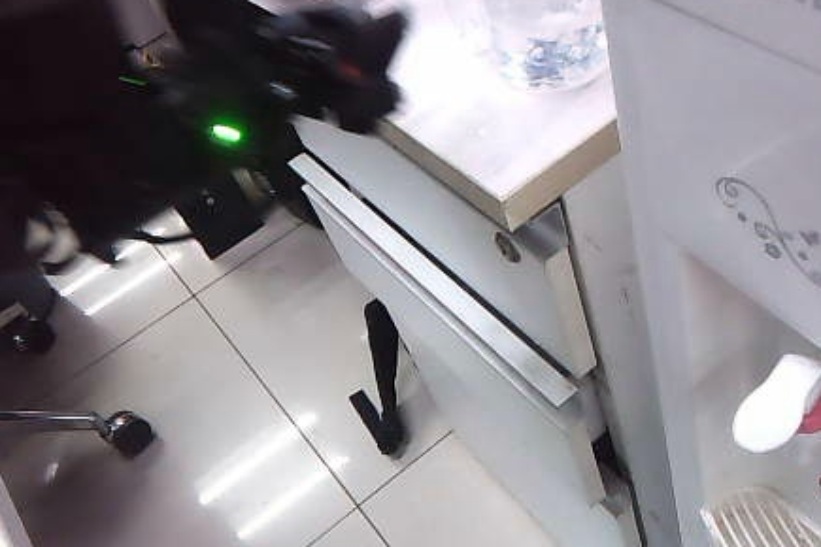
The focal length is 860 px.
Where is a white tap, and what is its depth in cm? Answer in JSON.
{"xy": [769, 419], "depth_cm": 29.3}
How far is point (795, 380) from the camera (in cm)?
30.3
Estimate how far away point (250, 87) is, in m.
0.384
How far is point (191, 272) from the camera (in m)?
1.699
